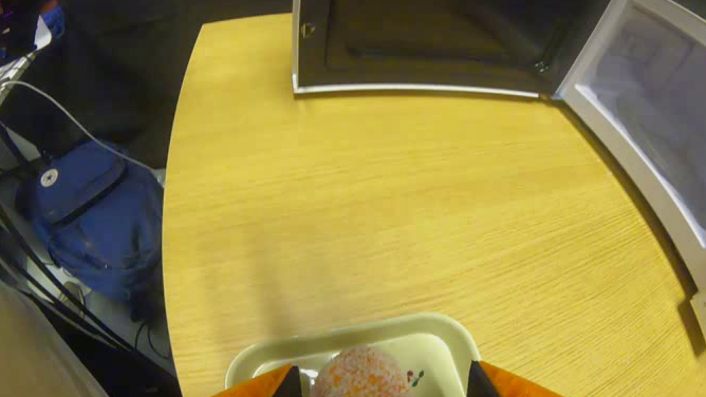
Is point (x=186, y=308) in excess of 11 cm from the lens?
Yes.
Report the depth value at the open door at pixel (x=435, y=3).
27.3 cm.
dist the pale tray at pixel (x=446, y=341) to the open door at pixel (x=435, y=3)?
33.1 cm.
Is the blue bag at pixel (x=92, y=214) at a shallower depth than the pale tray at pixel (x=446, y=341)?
No.
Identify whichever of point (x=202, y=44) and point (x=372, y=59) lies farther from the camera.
Point (x=202, y=44).
